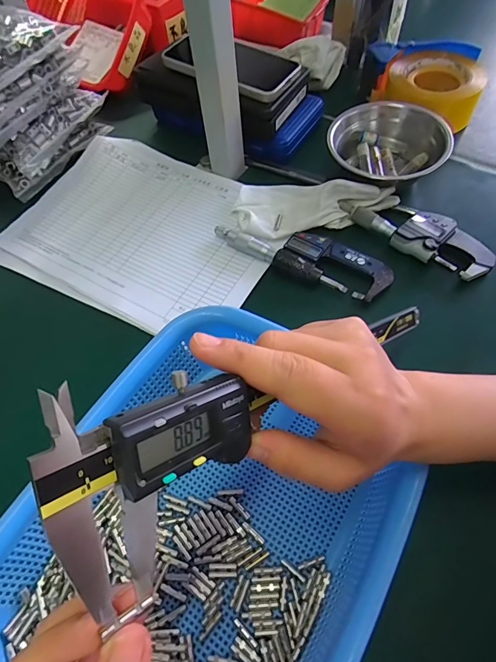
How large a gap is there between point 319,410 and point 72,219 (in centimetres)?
41.5

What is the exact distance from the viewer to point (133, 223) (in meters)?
0.459

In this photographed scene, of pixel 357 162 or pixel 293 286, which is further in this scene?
pixel 357 162

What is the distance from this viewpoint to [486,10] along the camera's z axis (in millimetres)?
1562

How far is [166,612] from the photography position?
274 mm

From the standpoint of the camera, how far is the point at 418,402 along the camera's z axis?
0.217 m

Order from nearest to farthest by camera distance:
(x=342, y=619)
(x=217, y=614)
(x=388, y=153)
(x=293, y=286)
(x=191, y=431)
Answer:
1. (x=191, y=431)
2. (x=342, y=619)
3. (x=217, y=614)
4. (x=293, y=286)
5. (x=388, y=153)

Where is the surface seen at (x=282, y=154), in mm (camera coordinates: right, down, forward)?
(41, -208, 473)

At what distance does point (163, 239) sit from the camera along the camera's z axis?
1.459ft

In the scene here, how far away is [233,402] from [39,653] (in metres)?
0.113

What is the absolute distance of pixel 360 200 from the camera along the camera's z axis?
42.7cm

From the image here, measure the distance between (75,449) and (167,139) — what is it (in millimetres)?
531

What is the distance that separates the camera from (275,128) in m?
0.453

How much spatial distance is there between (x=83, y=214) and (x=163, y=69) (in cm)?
19.5

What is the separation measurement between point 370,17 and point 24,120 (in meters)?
0.437

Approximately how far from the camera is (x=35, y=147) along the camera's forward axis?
0.467 metres

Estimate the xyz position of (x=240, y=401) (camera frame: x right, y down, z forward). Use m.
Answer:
(-0.003, 0.030, 0.168)

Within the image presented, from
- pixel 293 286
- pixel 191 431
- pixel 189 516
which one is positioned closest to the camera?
pixel 191 431

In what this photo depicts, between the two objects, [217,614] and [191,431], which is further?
[217,614]

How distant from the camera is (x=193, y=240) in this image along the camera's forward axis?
441mm

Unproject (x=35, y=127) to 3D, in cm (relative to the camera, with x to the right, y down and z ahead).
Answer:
(-24.7, -23.7, 46.6)

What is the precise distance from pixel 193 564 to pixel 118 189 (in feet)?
1.343

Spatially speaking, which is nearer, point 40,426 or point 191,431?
point 191,431
